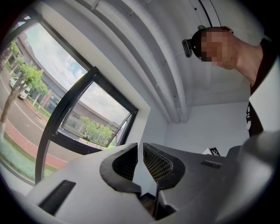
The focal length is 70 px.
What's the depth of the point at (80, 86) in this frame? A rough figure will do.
52 cm
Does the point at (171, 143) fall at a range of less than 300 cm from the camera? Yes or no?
yes
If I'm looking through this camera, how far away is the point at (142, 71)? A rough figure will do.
78 cm
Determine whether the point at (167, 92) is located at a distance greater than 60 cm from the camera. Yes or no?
yes
